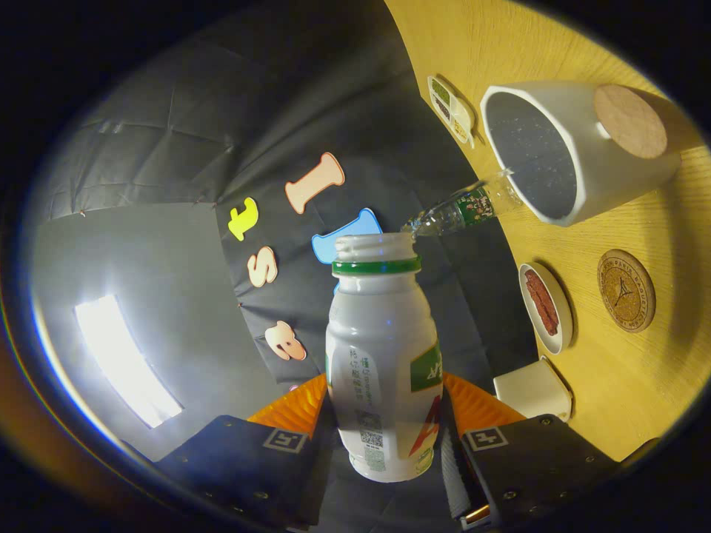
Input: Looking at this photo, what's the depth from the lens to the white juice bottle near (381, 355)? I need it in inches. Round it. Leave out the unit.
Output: 3
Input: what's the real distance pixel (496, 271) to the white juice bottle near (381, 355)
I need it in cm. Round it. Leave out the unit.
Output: 67
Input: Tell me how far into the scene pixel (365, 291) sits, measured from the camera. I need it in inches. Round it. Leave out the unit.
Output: 4
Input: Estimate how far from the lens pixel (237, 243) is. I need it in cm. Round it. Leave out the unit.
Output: 107
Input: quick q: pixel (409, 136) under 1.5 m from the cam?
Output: yes
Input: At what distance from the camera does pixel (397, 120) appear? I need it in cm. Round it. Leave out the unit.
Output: 66
